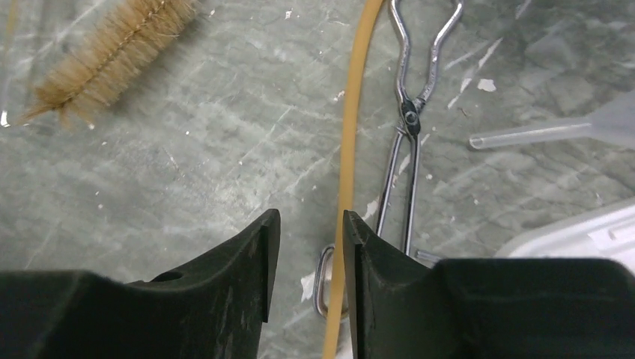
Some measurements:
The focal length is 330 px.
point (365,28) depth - 16 cm
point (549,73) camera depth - 16 cm
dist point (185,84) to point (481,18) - 15 cm
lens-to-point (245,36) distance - 16 cm
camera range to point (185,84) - 17 cm
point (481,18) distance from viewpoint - 16 cm
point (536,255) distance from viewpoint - 16 cm
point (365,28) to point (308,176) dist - 8 cm
